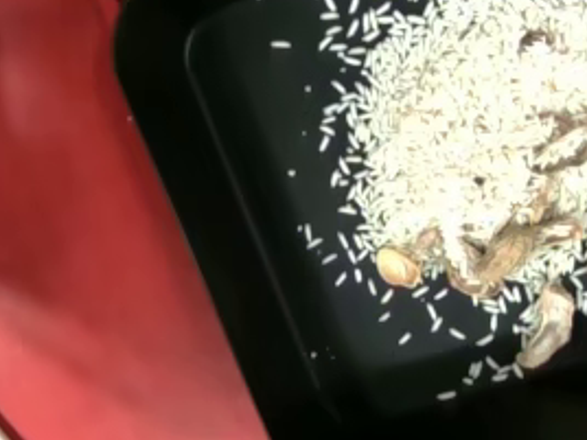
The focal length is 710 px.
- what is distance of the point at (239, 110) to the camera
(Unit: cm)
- Around 26.4 centimeters.
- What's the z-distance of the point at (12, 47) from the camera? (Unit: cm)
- It's about 28.0 centimeters away.
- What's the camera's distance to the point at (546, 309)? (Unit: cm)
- 25.0 centimeters or so.
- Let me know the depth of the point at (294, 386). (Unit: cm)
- The camera is 26.8 centimeters from the point at (294, 386).
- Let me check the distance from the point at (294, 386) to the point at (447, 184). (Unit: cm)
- Just about 9.5 centimeters.
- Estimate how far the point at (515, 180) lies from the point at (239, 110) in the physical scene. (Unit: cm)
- Close to 10.1 centimeters.
